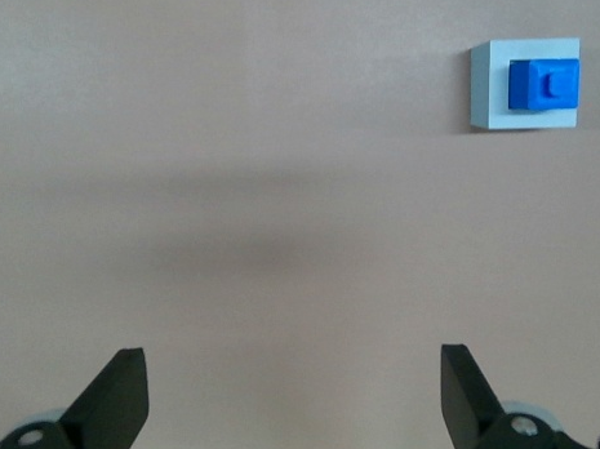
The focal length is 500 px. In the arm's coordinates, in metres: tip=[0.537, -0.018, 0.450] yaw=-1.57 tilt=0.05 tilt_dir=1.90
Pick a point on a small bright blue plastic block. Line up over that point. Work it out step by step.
Small bright blue plastic block: at (543, 84)
Going straight down, the gripper lands at: (340, 162)
Offset right in the picture ≈ 0.191 m
Offset up in the picture ≈ 0.086 m
Picture right, in the arm's axes = (cos(yaw), sin(yaw)) = (cos(-1.57), sin(-1.57)) = (0.001, -1.000)
Picture up, in the arm's axes = (-sin(yaw), cos(yaw)) = (1.000, 0.001)
Move = offset right × picture right + offset up × picture up = 0.191 × (0.001, -1.000) + 0.086 × (1.000, 0.001) = (0.086, -0.191) m
New position = tip + move = (0.537, -0.018) + (0.086, -0.191) = (0.623, -0.209) m
Distance to move = √(0.086² + (-0.191)²) = 0.209 m
Lined up to begin with (within 0.02 m)? 0.209 ≥ 0.02, so no
